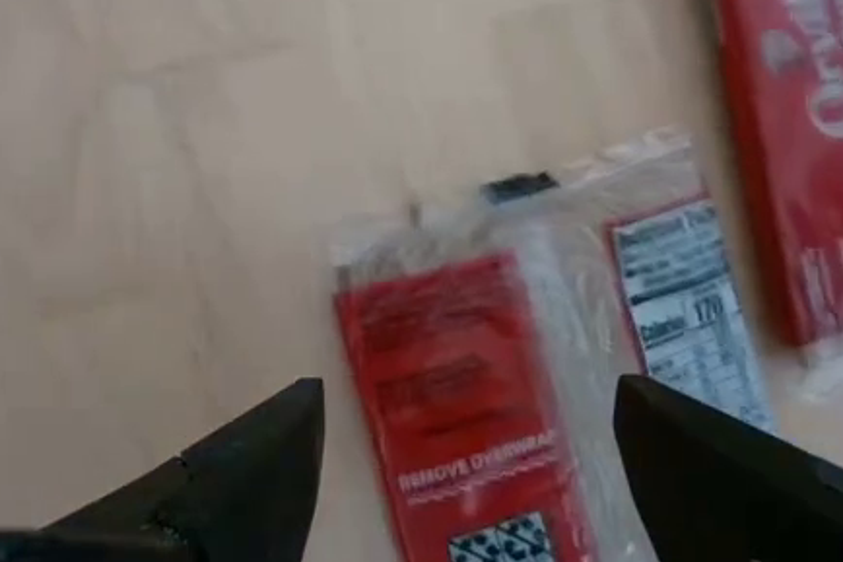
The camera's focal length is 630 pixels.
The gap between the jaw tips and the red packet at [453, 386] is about 2.7 cm.
